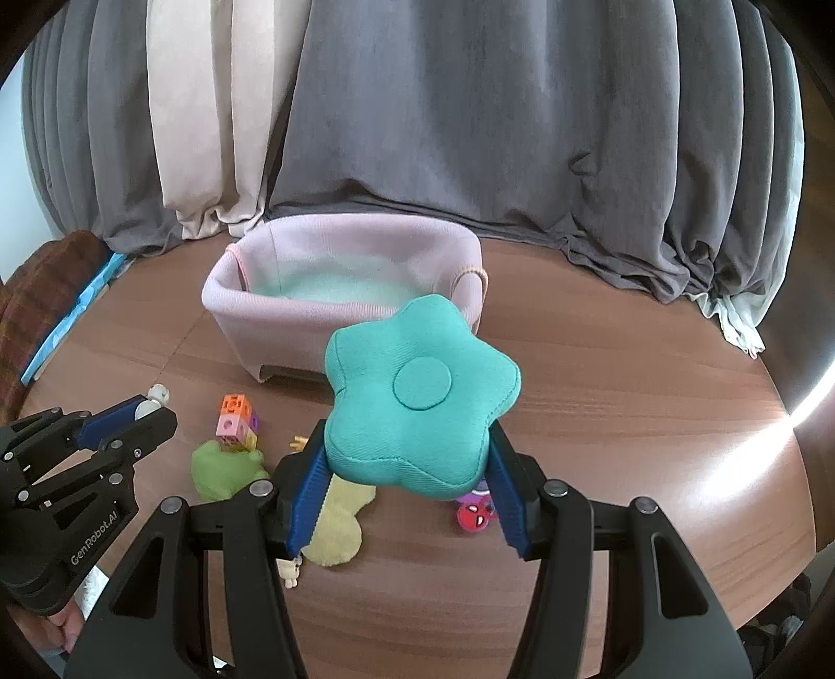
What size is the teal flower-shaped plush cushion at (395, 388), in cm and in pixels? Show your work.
Physical span ≈ 6.6 cm
Endpoints: (327, 374), (506, 411)
Span in the image = √((506 − 327)² + (411 − 374)²) = 183 px
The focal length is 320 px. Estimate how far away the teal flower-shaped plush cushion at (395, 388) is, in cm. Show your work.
Depth = focal length × physical span ÷ span in the image = 320 × 6.6 ÷ 183 = 11.5 cm
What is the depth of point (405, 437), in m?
0.100
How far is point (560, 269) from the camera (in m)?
0.458
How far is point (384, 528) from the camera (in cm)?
20.6
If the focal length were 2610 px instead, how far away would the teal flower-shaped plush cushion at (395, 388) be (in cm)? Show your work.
Depth = focal length × physical span ÷ span in the image = 2610 × 6.6 ÷ 183 = 94.1 cm
